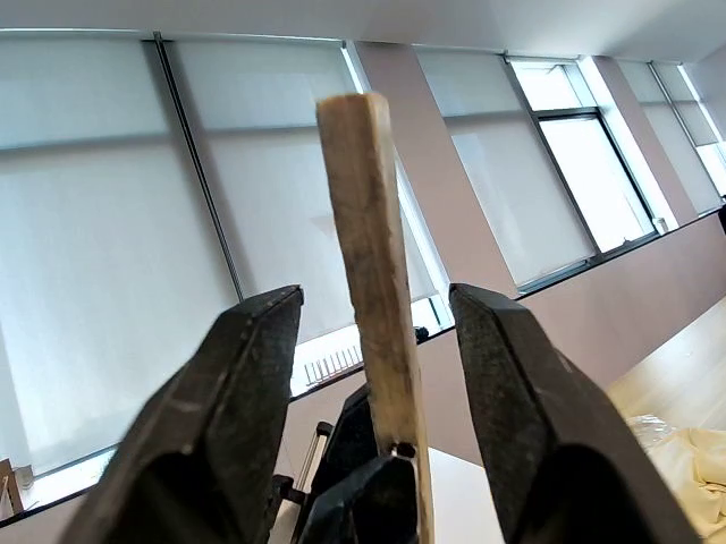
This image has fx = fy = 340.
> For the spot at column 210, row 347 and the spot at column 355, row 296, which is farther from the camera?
the spot at column 355, row 296
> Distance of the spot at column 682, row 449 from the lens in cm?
47.4cm
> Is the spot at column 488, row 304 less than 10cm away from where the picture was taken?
yes
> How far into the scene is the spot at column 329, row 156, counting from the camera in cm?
8.1cm
